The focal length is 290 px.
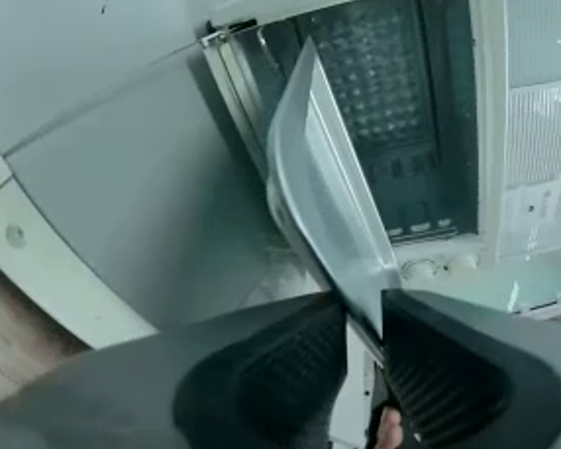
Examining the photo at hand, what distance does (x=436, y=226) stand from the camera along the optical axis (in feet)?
1.240

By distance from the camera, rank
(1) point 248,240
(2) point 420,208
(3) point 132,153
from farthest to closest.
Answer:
(2) point 420,208 → (1) point 248,240 → (3) point 132,153

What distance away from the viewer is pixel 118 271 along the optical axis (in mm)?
173

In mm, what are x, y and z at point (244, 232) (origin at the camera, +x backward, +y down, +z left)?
(-299, 8, 35)

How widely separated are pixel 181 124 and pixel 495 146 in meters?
0.291

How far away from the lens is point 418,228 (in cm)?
38.8

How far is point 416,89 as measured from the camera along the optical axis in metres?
0.424

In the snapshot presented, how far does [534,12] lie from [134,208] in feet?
3.971

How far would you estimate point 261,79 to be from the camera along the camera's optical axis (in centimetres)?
26.7

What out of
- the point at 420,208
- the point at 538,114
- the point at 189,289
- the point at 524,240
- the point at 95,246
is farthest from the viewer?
the point at 524,240

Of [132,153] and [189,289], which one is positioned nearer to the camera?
[132,153]

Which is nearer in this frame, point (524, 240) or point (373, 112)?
point (373, 112)

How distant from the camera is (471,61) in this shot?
0.197m

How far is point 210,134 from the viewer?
10.14 inches

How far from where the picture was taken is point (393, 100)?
0.455 m

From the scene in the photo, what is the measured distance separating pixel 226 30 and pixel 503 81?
251mm

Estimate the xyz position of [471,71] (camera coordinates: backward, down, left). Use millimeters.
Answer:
(-205, -134, -171)

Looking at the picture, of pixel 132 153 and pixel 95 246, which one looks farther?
pixel 132 153

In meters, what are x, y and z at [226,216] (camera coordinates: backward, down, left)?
(-0.275, -0.006, 0.048)

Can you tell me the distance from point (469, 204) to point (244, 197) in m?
0.286

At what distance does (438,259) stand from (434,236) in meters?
0.033

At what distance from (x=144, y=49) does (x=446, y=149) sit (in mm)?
449

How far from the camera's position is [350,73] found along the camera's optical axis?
17.30 inches
